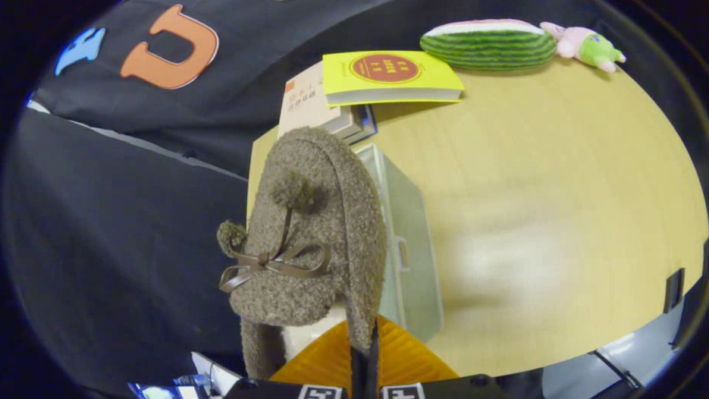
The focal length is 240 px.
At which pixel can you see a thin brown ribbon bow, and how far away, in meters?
(270, 265), 0.120 meters

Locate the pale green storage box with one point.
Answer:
(407, 246)

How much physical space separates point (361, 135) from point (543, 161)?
36.4 centimetres

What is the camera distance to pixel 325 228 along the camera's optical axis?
0.412ft

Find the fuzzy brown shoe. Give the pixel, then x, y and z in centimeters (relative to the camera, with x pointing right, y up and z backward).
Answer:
[312, 238], at (-2.2, -2.3, -12.4)

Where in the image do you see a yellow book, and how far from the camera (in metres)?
(391, 76), 0.408 metres

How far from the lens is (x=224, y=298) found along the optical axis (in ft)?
2.881

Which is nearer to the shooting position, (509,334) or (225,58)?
(509,334)

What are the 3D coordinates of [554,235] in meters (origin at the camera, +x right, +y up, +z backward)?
(0.296, -0.053, -0.266)

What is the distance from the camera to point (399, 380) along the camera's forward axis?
0.067 m

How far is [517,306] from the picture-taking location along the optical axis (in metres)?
0.262

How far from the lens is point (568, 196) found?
0.270m

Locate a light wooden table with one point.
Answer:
(551, 171)

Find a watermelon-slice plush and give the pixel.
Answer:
(487,44)

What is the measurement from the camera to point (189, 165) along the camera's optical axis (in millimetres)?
819

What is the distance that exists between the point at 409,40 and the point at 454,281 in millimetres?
699

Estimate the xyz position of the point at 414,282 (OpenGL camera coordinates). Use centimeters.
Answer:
(6.6, -10.5, -25.1)

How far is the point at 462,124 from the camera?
1.375ft

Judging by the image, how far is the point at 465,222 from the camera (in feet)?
1.167

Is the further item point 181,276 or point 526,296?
point 181,276

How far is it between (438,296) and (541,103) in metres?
0.464

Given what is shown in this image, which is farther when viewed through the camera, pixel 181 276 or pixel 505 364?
pixel 181 276

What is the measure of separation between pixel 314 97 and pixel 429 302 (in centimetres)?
49.2
